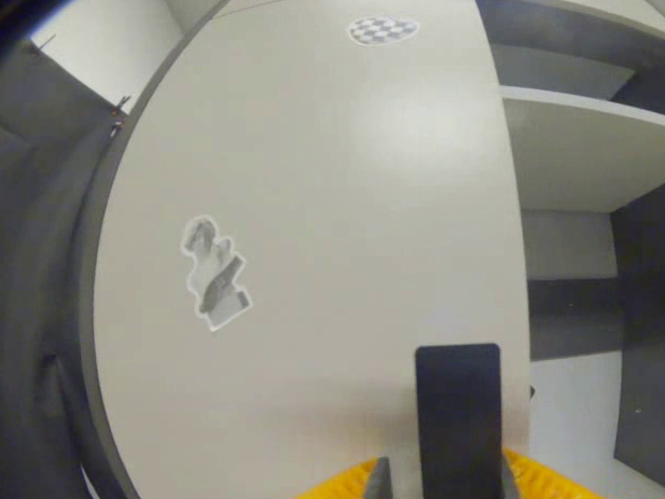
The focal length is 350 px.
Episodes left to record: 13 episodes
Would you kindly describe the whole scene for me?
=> A wrist or gripper camera looks at a smooth, pale surface with two grey and white stickers on it. A dark rectangular object sits at the bottom between the gripper's yellow and grey parts. There are open shelves on the right and dark fabric-like material on the left.
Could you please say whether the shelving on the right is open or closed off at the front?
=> It is open
How far into the scene is the surface at column 365, row 205, counting from the camera?
=> 16 cm
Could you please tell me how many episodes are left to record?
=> 13 episodes
Hey, which is nearer the camera, the surface at column 321, row 207 or the point near column 456, row 459?
=> the point near column 456, row 459
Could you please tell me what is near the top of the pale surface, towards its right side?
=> A checkered sticker
How far from the camera would you say the surface at column 211, row 420 is?
=> 15 cm
